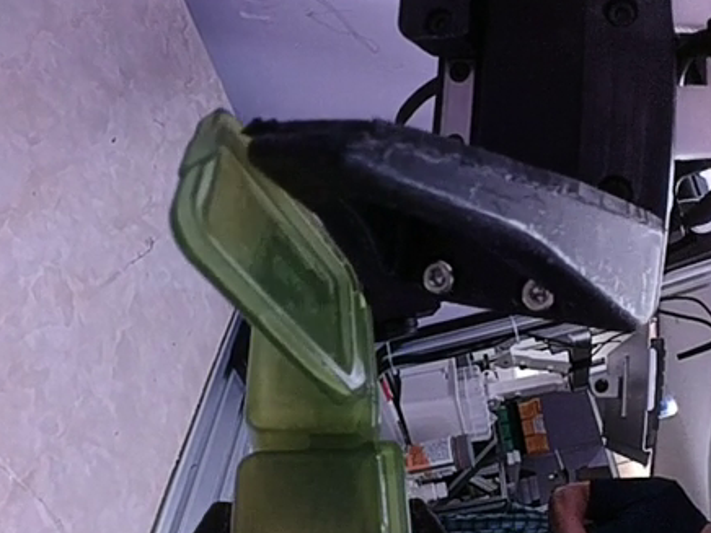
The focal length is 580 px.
How far away from the viewer does point column 540, row 242 sit? Reply in plain English.
About 7.8cm.
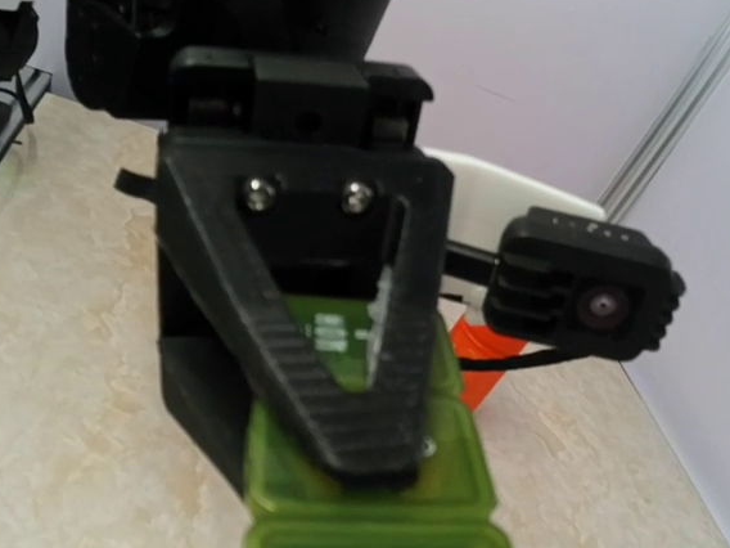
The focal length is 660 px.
How far away from the viewer does point column 70, row 342 sit? Reply in plain English.
About 39.8cm.
